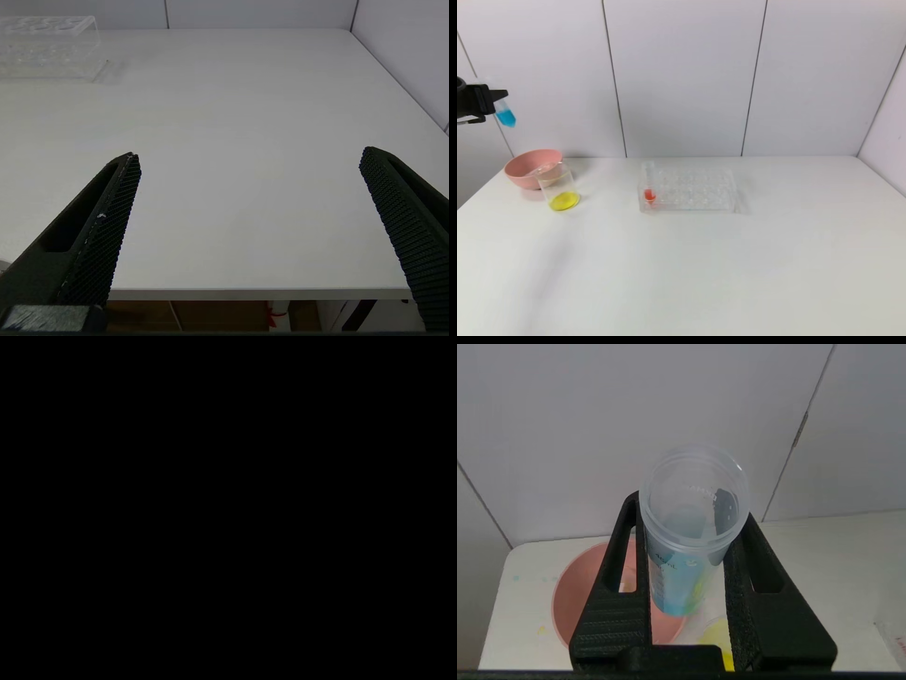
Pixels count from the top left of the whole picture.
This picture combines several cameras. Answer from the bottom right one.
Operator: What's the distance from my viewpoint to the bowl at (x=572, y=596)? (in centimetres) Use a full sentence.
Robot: Relative to the camera, the bowl at (x=572, y=596) sits at a depth of 34.8 centimetres.
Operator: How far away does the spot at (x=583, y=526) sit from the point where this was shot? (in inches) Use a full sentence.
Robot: The camera is separated from the spot at (x=583, y=526) by 17.3 inches.
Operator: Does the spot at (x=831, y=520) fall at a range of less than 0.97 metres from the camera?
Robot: Yep.
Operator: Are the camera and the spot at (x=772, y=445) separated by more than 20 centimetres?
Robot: Yep.
